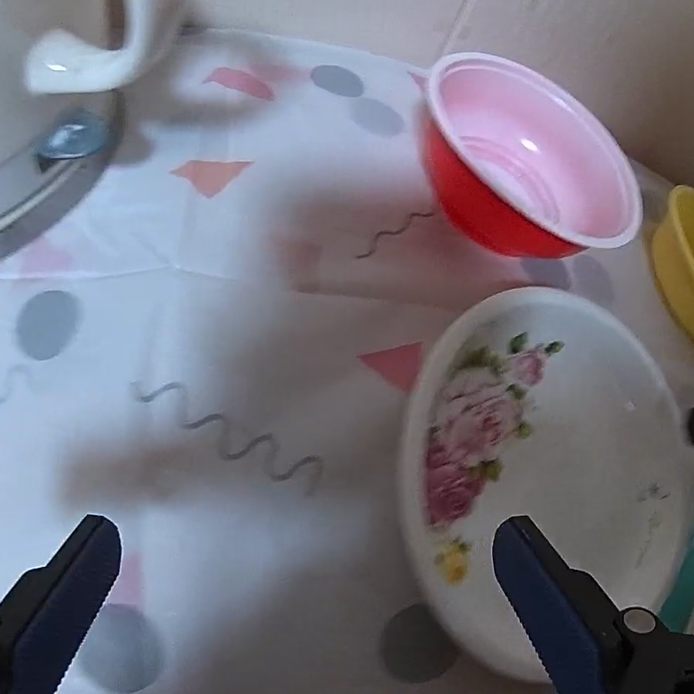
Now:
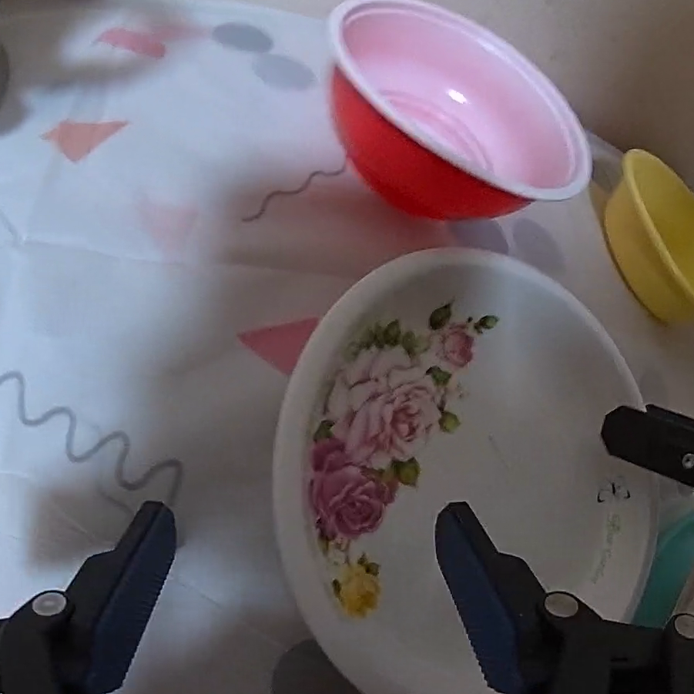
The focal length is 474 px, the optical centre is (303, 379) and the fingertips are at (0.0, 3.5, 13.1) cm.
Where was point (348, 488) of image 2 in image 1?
[447, 481]
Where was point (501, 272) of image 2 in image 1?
[568, 308]
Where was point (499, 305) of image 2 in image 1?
[565, 334]
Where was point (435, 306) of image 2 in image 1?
[514, 334]
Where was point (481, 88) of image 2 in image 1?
[550, 138]
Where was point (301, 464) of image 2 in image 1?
[420, 464]
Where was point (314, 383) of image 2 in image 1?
[429, 400]
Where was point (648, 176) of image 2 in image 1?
[689, 209]
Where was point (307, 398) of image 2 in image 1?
[425, 413]
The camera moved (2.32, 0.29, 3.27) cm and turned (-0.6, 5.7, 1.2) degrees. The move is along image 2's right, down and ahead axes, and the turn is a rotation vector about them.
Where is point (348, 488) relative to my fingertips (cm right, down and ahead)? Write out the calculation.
Same point in image 1: (447, 481)
Lens distortion: too large to triangulate
Depth: about 13.3 cm
Right of the camera = (x - centre x) * depth / focal length = (348 - 303) * 13.3 / 474 = 1.3 cm
Down from the camera = (y - centre y) * depth / focal length = (488 - 379) * 13.3 / 474 = 3.1 cm
From the fingertips = (right, down, depth) - fingertips = (1.3, 3.1, 13.3) - (0.0, 3.5, 13.1) = (1.3, -0.4, 0.2) cm
Between the fingers? yes
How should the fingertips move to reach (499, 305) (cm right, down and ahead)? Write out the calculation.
Same point in image 1: (565, 334)
Lens distortion: too large to triangulate
Depth: about 16.1 cm
Right of the camera: about 7.2 cm
Down from the camera: about -2.7 cm
From the fingertips = (right, down, depth) - fingertips = (7.2, -2.7, 16.1) - (0.0, 3.5, 13.1) = (7.2, -6.2, 3.0) cm
Between the fingers? no
